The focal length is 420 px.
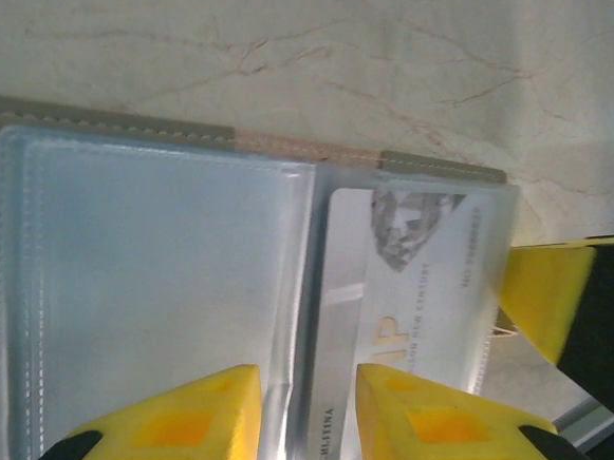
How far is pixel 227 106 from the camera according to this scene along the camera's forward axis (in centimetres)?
9.8

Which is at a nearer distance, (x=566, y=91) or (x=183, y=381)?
(x=183, y=381)

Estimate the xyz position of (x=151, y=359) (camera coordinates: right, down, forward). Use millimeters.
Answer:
(-34, 29, 91)

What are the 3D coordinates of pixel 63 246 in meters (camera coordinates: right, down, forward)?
(-0.046, 0.003, 0.078)

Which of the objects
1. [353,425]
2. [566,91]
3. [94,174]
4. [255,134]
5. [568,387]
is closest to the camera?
[94,174]

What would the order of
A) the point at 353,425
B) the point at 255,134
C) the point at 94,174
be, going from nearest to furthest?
the point at 94,174, the point at 255,134, the point at 353,425

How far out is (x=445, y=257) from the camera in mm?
124

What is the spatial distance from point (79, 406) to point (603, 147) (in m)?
0.209

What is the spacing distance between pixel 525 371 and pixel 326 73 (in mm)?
156

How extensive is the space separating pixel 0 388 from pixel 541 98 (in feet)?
0.589

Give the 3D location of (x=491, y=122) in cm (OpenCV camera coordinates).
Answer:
(6.3, -3.6, 14.1)

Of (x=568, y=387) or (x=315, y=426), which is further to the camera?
(x=568, y=387)

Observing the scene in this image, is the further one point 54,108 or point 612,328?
point 612,328

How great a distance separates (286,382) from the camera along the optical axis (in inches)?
4.35

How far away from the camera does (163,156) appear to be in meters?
0.083

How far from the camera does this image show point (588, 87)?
16.2 cm

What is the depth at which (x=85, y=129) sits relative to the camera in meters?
0.083

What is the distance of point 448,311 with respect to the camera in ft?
0.425

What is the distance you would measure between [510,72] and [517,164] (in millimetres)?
32

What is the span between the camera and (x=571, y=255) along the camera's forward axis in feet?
0.380

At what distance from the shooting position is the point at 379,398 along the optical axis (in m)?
0.073

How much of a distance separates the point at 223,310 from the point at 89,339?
2.8 cm

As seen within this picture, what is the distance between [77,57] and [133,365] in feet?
0.213
